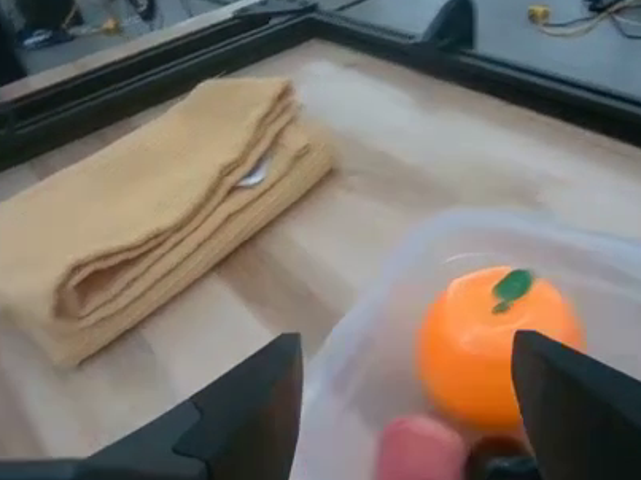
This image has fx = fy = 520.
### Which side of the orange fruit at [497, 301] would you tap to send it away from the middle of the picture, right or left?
left

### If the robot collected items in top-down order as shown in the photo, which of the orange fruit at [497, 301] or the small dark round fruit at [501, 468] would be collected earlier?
the orange fruit

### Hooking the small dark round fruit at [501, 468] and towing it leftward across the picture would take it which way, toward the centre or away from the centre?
toward the centre

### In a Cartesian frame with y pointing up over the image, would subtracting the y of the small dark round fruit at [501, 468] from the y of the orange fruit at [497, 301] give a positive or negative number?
positive

